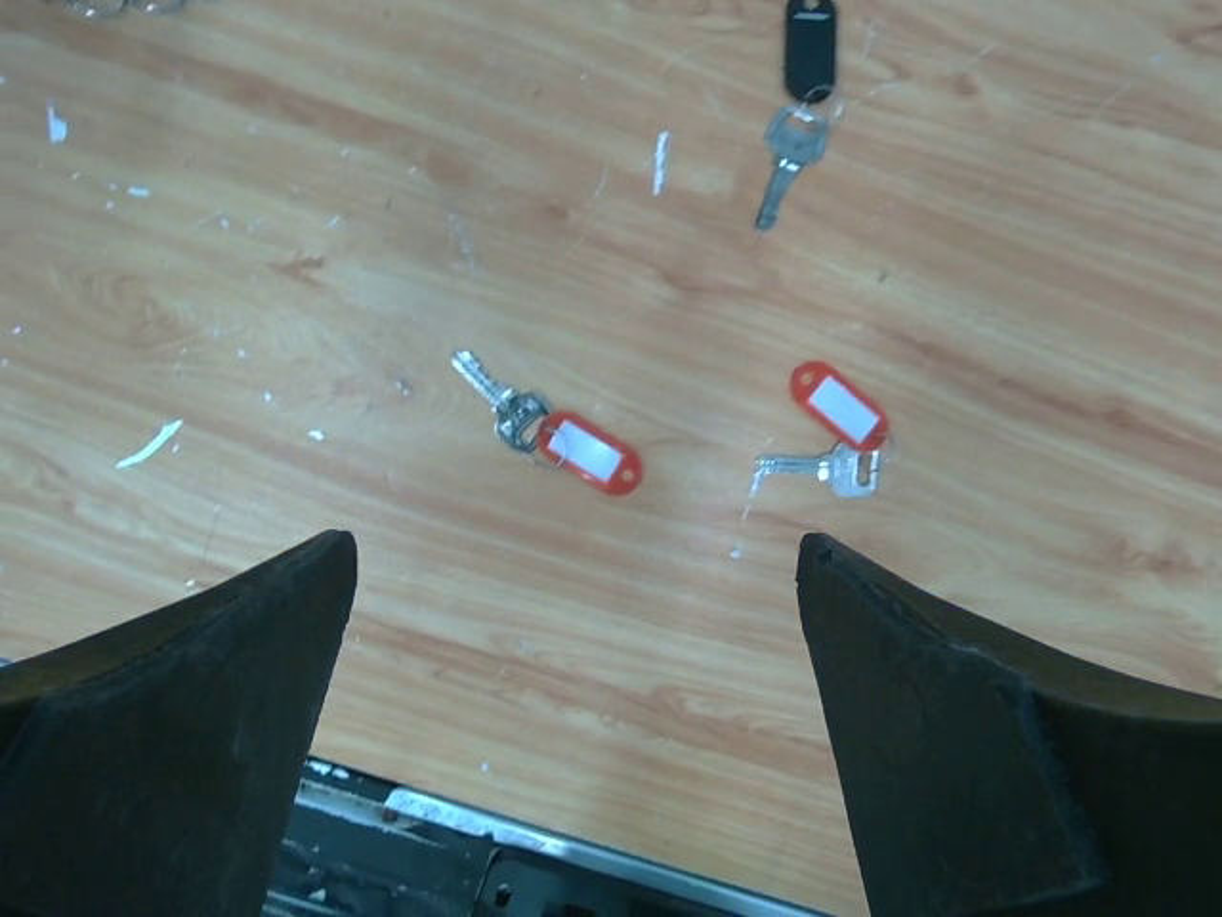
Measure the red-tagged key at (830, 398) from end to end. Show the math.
Physical size ≈ 4.9 cm
Edges: (795, 369), (882, 440)
Size in pixels = √((882 − 795)² + (440 − 369)²) = 112 px
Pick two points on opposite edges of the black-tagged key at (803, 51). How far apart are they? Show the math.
Physical size ≈ 2.1 cm
Edges: (785, 51), (835, 51)
Size in pixels = 835 − 785 = 50 px
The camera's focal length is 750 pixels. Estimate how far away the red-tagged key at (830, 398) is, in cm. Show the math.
Distance from the camera = focal length × physical size ÷ size in pixels = 750 × 4.9 ÷ 112 = 32.8 cm
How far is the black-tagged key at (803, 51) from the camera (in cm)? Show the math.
Distance from the camera = focal length × physical size ÷ size in pixels = 750 × 2.1 ÷ 50 = 31.5 cm
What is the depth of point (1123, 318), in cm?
32.4
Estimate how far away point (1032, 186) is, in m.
0.319
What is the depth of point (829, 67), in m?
0.309
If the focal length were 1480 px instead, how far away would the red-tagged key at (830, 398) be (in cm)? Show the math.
Distance from the camera = focal length × physical size ÷ size in pixels = 1480 × 4.9 ÷ 112 = 64.8 cm
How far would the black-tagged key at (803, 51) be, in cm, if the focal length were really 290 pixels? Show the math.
Distance from the camera = focal length × physical size ÷ size in pixels = 290 × 2.1 ÷ 50 = 12.2 cm
